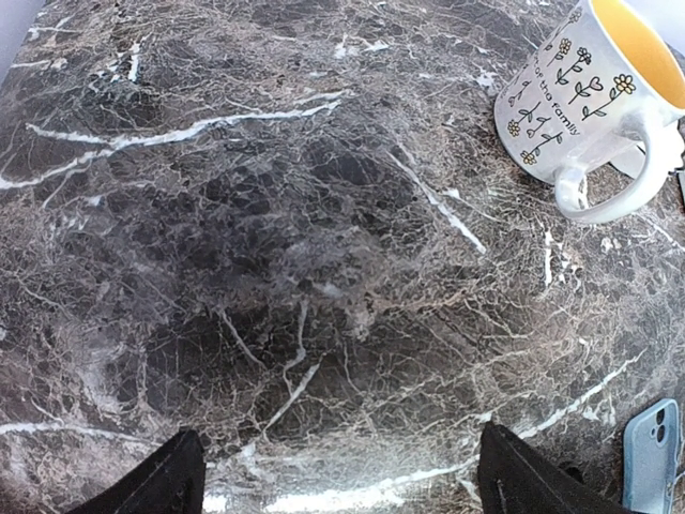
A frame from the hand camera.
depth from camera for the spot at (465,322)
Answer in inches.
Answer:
~8.0 inches
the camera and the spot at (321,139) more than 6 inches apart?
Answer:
yes
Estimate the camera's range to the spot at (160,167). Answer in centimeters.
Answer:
~19.7 centimeters
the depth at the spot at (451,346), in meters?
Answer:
~0.200 meters
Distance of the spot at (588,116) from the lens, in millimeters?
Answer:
~157 millimeters
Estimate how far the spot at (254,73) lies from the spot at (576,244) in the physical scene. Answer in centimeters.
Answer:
~25.7 centimeters
